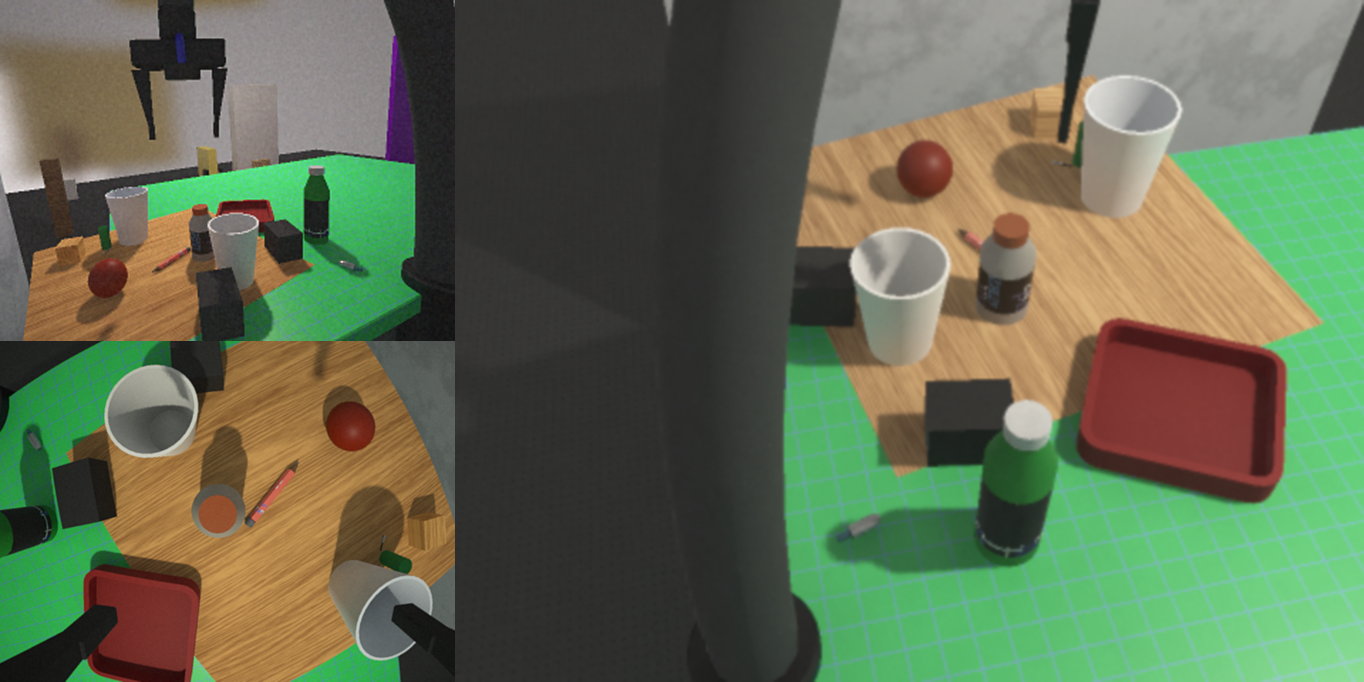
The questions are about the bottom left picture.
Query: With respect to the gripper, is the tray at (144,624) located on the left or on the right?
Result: left
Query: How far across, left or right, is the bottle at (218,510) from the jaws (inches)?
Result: 0.9 left
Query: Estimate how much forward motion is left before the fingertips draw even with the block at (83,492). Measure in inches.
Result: 6.7
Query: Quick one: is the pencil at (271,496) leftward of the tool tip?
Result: No
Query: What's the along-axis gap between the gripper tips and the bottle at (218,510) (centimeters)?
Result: 12.6
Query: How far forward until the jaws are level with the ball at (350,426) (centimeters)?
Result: 17.6
